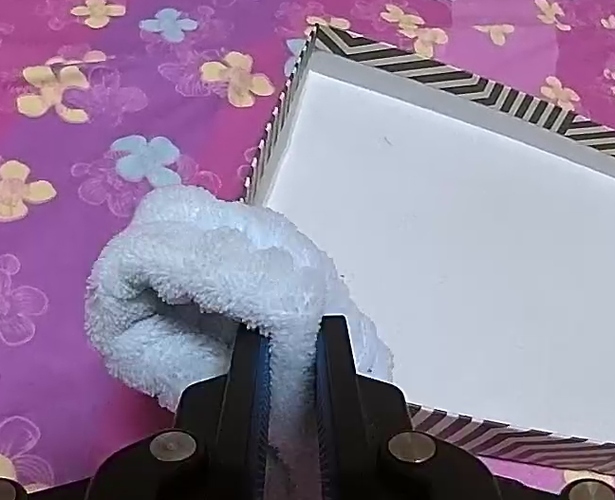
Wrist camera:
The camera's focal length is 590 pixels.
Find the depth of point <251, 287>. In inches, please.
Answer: 4.4 inches.
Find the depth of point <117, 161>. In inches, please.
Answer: 11.3 inches.
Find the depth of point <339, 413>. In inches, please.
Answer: 3.6 inches.
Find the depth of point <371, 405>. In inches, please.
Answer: 3.7 inches.
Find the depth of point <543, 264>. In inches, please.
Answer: 12.3 inches.
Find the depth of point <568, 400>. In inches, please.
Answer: 10.4 inches.
